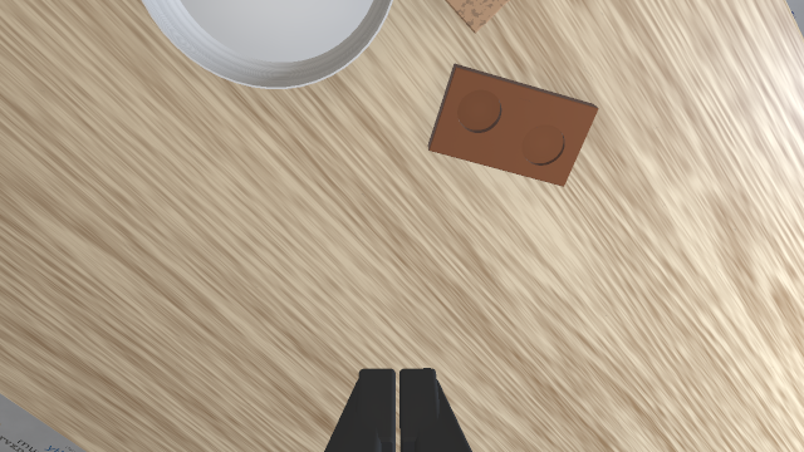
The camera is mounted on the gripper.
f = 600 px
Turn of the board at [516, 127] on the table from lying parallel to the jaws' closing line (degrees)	16
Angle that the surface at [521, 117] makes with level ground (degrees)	0
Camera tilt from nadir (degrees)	27
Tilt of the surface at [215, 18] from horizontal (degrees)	0
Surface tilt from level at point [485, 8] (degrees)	0
